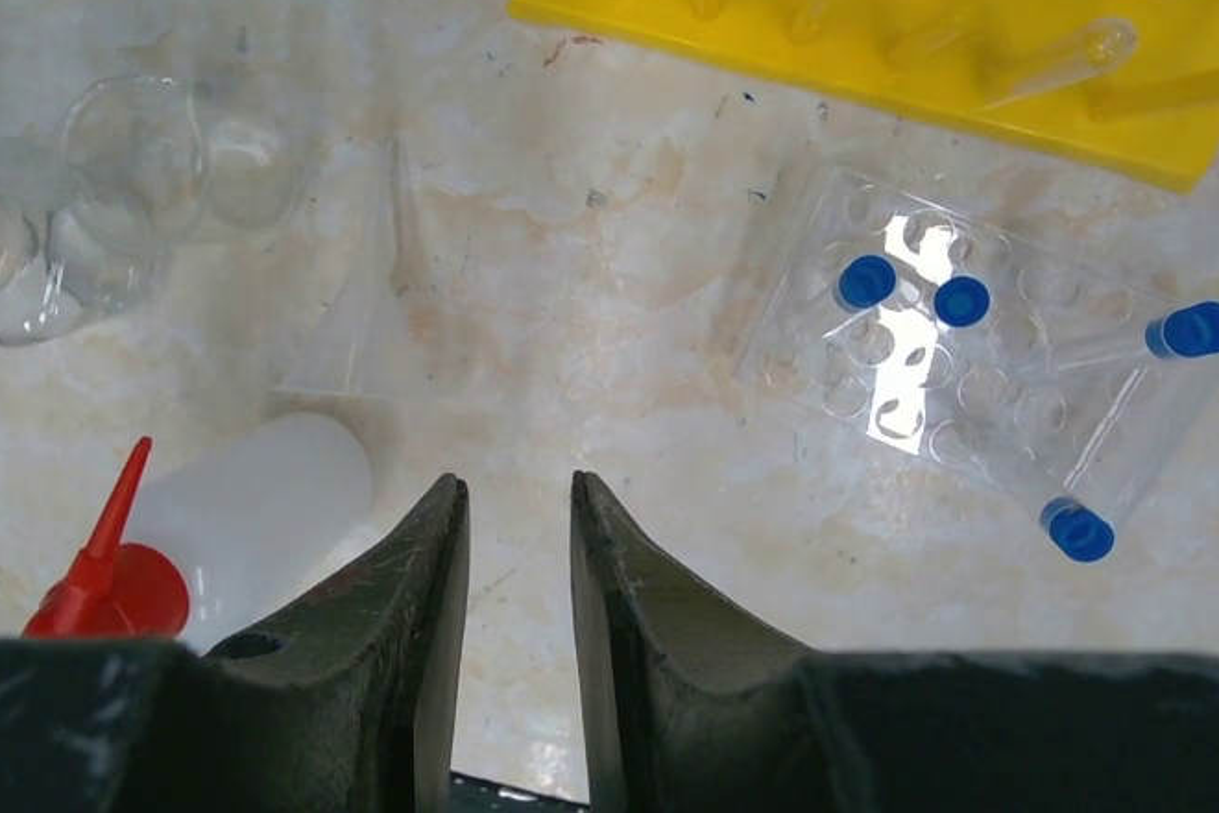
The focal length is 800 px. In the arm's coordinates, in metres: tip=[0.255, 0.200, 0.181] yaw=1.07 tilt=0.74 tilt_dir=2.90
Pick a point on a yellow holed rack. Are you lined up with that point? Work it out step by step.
Yellow holed rack: pixel (1072, 41)
Where the gripper would land, going straight down: (625, 364)
Gap right in the image ≈ 0.114 m
Gap up in the image ≈ 0.094 m
Image right, in the arm's axes = (cos(yaw), sin(yaw)) = (cos(1.07), sin(1.07)) = (0.480, 0.877)
Image up, in the arm's axes = (-sin(yaw), cos(yaw)) = (-0.877, 0.480)
Move = gap right * image right + gap up * image up = 0.114 * (0.480, 0.877) + 0.094 * (-0.877, 0.480) = (-0.028, 0.145) m
Goal = tip + move = (0.255, 0.200) + (-0.028, 0.145) = (0.227, 0.345) m
Length of the move = sqrt((-0.028)^2 + 0.145^2) = 0.148 m
Lined up (within 0.02 m)? 0.148 >= 0.02, so no
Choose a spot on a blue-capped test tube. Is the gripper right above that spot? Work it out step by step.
Blue-capped test tube: pixel (1195, 331)
Where the gripper would land, going straight down: (625, 364)
Gap right in the image ≈ 0.148 m
Gap up in the image ≈ 0.026 m
Image right, in the arm's axes = (cos(yaw), sin(yaw)) = (cos(1.07), sin(1.07)) = (0.480, 0.877)
Image up, in the arm's axes = (-sin(yaw), cos(yaw)) = (-0.877, 0.480)
Move = gap right * image right + gap up * image up = 0.148 * (0.480, 0.877) + 0.026 * (-0.877, 0.480) = (0.048, 0.142) m
Goal = tip + move = (0.255, 0.200) + (0.048, 0.142) = (0.303, 0.342) m
Length of the move = sqrt(0.048^2 + 0.142^2) = 0.150 m
Lined up (within 0.02 m)? 0.150 >= 0.02, so no
